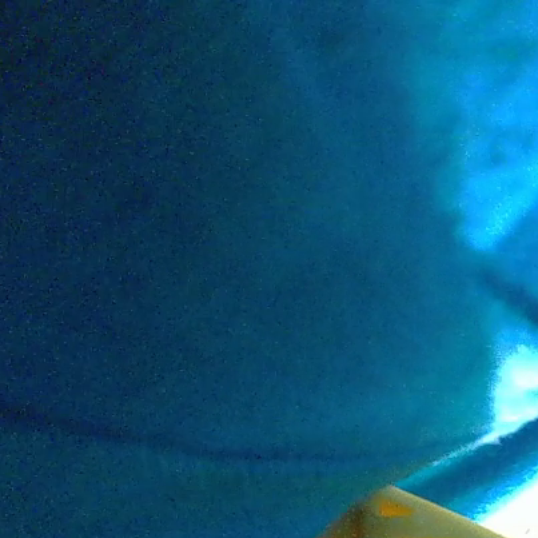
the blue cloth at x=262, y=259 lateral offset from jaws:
0.5 inches to the left.
